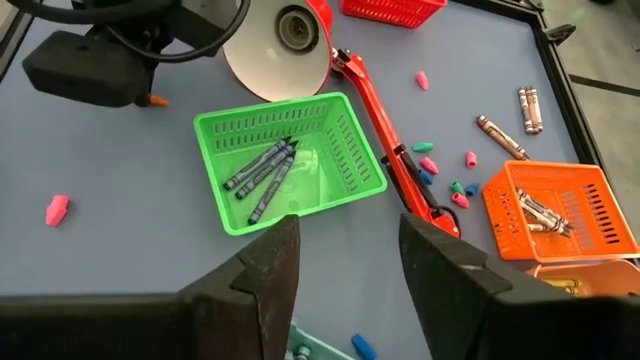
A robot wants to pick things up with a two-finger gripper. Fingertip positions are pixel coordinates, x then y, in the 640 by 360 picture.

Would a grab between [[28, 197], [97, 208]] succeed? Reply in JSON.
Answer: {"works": true}

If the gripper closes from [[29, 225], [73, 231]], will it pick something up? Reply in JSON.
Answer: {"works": false, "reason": "slips"}

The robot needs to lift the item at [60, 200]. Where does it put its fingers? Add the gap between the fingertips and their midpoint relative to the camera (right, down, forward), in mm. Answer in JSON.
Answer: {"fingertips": [[38, 207], [80, 214]], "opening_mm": 32, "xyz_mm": [-218, 25, 271]}

